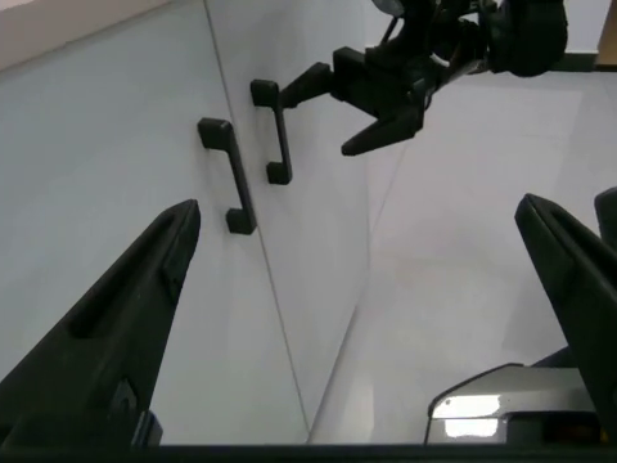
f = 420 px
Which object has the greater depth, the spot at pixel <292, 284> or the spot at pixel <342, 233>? The spot at pixel <342, 233>
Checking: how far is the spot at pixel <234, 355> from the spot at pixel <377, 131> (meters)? 0.248 metres
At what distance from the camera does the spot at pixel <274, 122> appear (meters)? 0.424 metres
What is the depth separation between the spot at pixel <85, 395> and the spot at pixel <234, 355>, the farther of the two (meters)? 0.336 metres
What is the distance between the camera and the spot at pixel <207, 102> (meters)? 0.318 metres
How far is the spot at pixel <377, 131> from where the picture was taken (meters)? 0.355 metres
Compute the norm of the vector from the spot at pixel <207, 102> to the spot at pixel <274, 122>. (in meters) 0.114 metres
